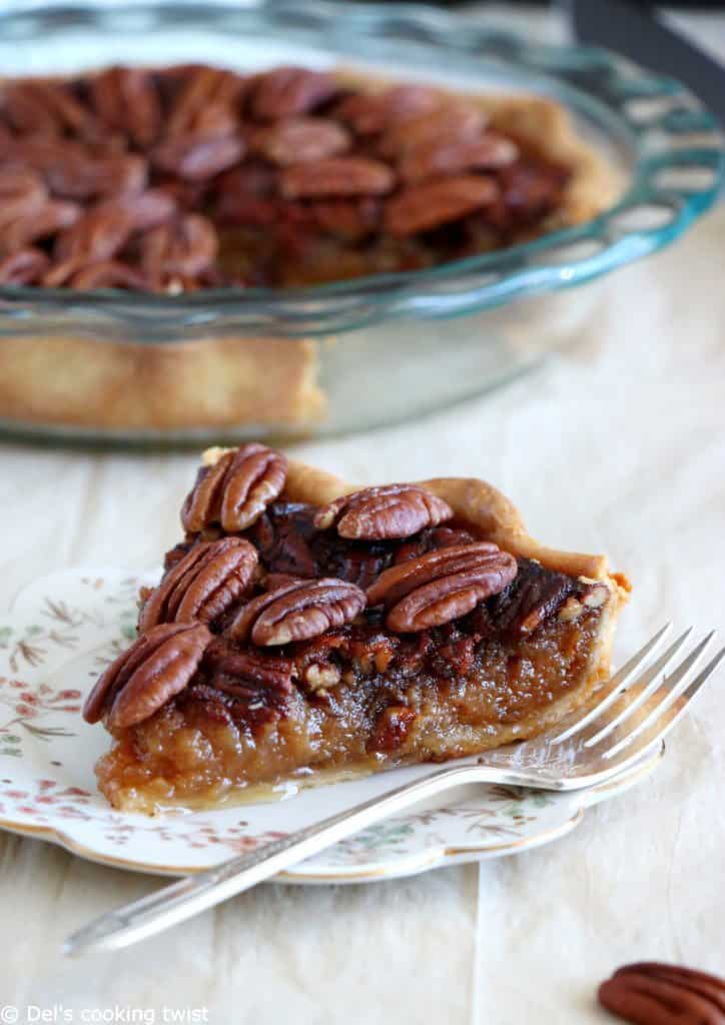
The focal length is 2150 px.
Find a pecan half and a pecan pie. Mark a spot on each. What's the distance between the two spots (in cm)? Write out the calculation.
Pecan half: pixel (441, 586), depth ≈ 45.3 cm
Pecan pie: pixel (342, 633), depth ≈ 45.0 cm
Gap in the image plane ≈ 2.3 cm
Depth gap = 45.3 - 45.0 = 0.3 cm
Straight-line distance = √(gap in the image plane² + depth gap²) = √(2.3² + 0.3²) = 2.3 cm
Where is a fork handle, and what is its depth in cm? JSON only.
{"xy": [260, 863], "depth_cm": 40.1}
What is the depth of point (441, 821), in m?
0.426
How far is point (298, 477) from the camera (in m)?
0.503
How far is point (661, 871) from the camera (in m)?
0.432
